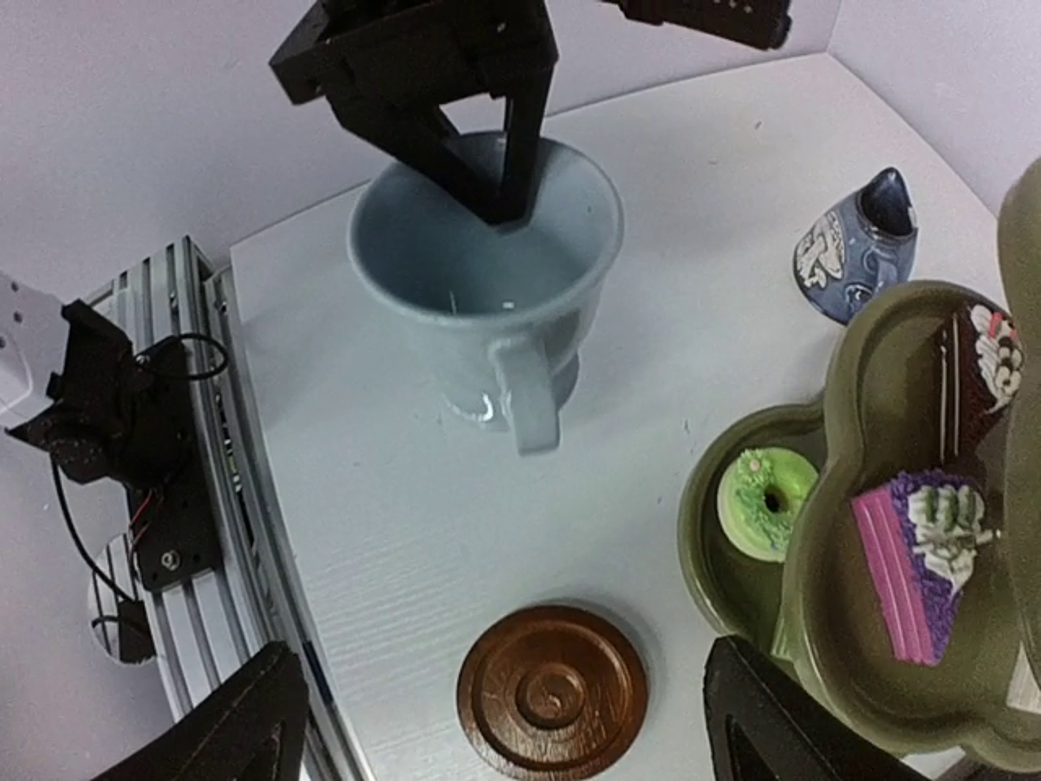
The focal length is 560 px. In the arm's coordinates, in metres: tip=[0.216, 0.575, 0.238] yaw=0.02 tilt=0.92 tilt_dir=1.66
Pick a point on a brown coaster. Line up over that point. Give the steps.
Brown coaster: at (550, 698)
Spot straight below the gripper: (542, 656)
Offset right in the image ≈ 0.004 m
Offset up in the image ≈ -0.026 m
Image right, in the arm's axes = (cos(yaw), sin(yaw)) = (cos(0.02), sin(0.02)) = (1.000, 0.020)
Image up, in the arm's axes = (-sin(yaw), cos(yaw)) = (-0.020, 1.000)
Move = offset right · image right + offset up · image up = 0.004 · (1.000, 0.020) + (-0.026) · (-0.020, 1.000) = (0.005, -0.026) m
Target = tip + move = (0.216, 0.575) + (0.005, -0.026) = (0.221, 0.549) m
Length of the move = √(0.005² + (-0.026)²) = 0.026 m
Lined up to begin with (within 0.02 m)? 0.026 ≥ 0.02, so no
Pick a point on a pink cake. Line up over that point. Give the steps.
Pink cake: at (919, 527)
Spot straight below the gripper: (542, 656)
Offset right in the image ≈ 0.141 m
Offset up in the image ≈ 0.029 m
Image right, in the arm's axes = (cos(yaw), sin(yaw)) = (cos(0.02), sin(0.02)) = (1.000, 0.020)
Image up, in the arm's axes = (-sin(yaw), cos(yaw)) = (-0.020, 1.000)
Move = offset right · image right + offset up · image up = 0.141 · (1.000, 0.020) + 0.029 · (-0.020, 1.000) = (0.140, 0.032) m
Target = tip + move = (0.216, 0.575) + (0.140, 0.032) = (0.356, 0.607) m
Length of the move = √(0.140² + 0.032²) = 0.144 m
Lined up to begin with (within 0.02 m)? 0.144 ≥ 0.02, so no
